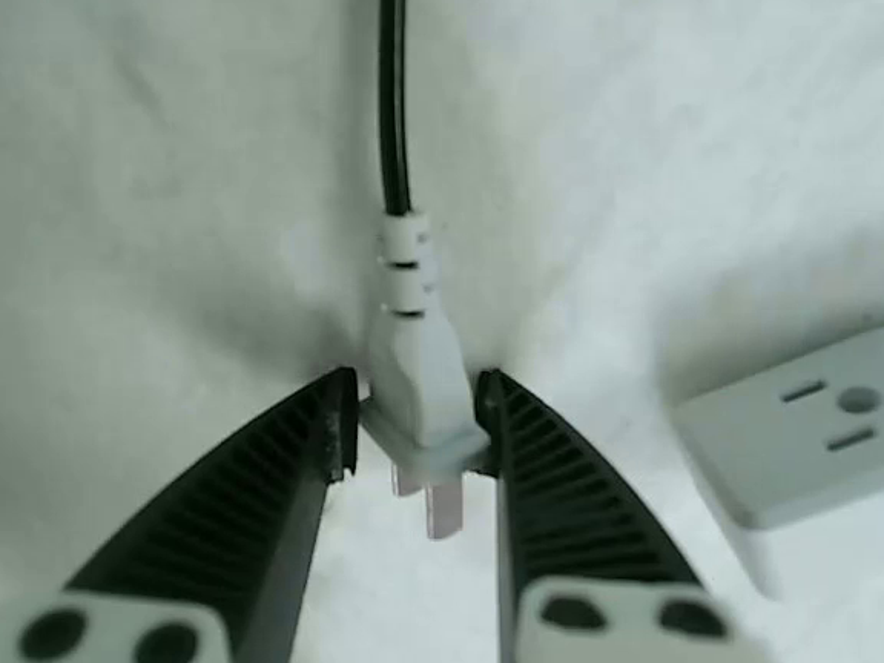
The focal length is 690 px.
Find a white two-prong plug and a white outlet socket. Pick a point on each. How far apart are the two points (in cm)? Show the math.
White two-prong plug: at (421, 389), depth: about 11.0 cm
White outlet socket: at (800, 441), depth: about 10.2 cm
Gap across the image: about 5.5 cm
Depth gap = 11.0 - 10.2 = 0.8 cm
Distance = sqrt(gap across the image^2 + depth gap^2) = sqrt(5.5^2 + 0.8^2) = 5.6 cm
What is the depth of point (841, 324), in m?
0.114
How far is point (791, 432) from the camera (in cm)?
10.4
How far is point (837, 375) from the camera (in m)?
0.108
